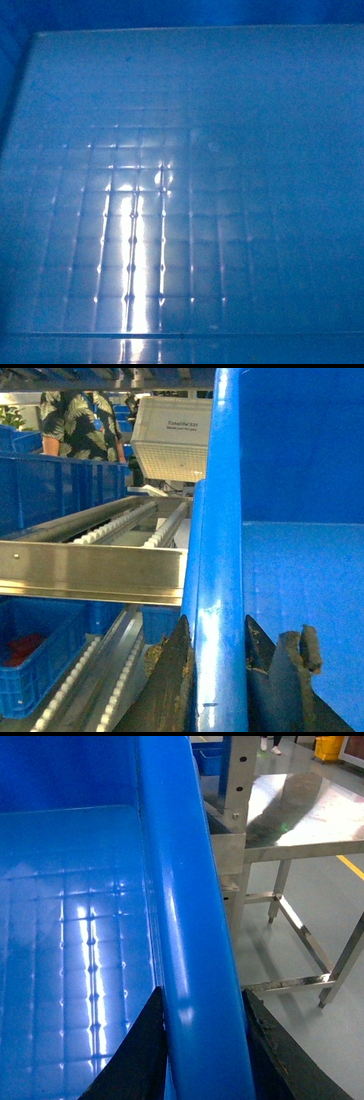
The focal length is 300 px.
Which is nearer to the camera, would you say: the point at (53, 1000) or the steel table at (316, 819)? the point at (53, 1000)
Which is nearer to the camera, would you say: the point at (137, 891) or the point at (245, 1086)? the point at (245, 1086)
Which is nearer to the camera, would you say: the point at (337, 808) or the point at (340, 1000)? the point at (337, 808)
